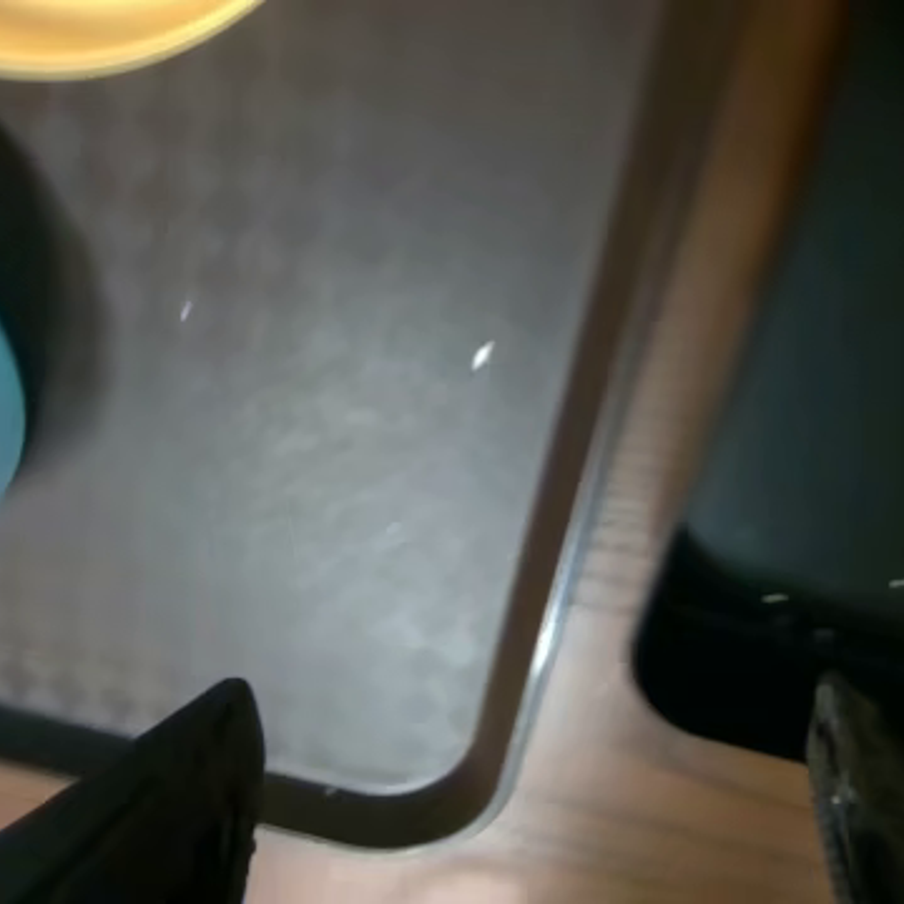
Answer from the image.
The sideways correction needed to align the end effector with the yellow plate at (16, 38) is 11.5 centimeters left.
The remaining forward travel before the fingers are even with the yellow plate at (16, 38) is 13.3 centimeters.
